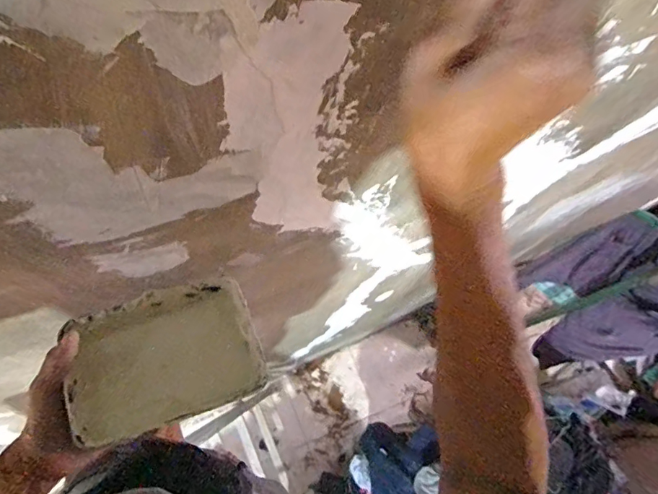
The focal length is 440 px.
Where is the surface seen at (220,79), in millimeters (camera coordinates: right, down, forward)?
(-76, -117, 305)

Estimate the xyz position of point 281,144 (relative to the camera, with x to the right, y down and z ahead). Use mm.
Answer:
(-45, -95, 414)

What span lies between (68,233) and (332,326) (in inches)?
55.58

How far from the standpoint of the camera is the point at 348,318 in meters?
1.73

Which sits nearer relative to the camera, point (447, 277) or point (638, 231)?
point (447, 277)

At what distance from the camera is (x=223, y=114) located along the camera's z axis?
1.115 ft

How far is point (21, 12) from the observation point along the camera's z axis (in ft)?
0.68

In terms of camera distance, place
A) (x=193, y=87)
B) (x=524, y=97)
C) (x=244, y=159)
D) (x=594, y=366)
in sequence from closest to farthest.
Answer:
(x=524, y=97)
(x=193, y=87)
(x=244, y=159)
(x=594, y=366)

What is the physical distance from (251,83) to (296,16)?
2.31 inches

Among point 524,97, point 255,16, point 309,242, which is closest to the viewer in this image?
point 524,97

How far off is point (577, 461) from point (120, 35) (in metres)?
1.97

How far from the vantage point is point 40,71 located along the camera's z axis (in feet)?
0.79

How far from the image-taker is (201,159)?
383mm

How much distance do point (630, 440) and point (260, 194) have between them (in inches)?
102.00

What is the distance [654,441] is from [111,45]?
111.01 inches

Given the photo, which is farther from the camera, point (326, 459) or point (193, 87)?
point (326, 459)

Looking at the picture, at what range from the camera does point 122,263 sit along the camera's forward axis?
503 mm

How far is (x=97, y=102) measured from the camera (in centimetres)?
27.9

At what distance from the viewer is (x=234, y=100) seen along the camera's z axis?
1.084 feet

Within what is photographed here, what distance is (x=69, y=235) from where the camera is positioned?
1.316ft

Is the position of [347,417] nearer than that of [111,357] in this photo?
No

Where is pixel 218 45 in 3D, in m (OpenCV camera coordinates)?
(-0.070, -0.128, 0.278)

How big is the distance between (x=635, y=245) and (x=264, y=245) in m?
1.40
